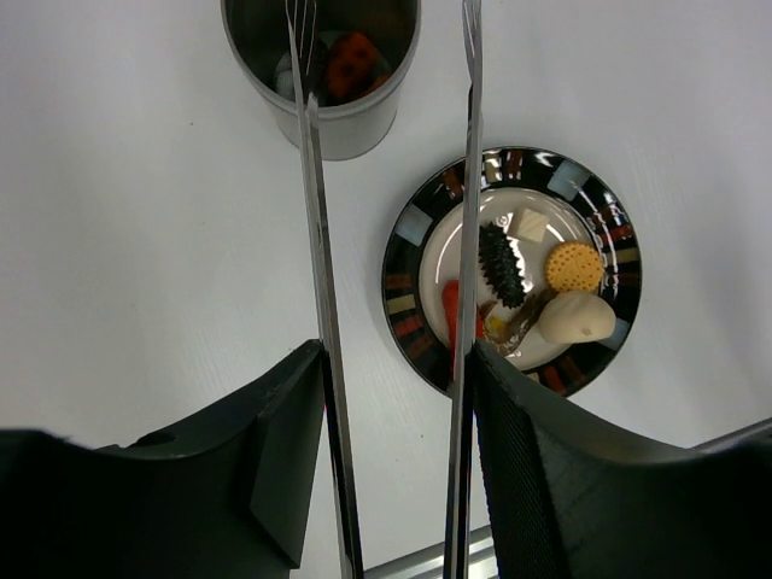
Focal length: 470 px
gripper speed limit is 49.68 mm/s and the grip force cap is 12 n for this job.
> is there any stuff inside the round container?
yes, there is
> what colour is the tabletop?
white or pale grey
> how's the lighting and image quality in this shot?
it's a bit dim and slightly grainy, but things are still easy to make out.
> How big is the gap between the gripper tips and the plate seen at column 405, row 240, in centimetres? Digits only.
24.7
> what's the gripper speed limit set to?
49.68 mm/s
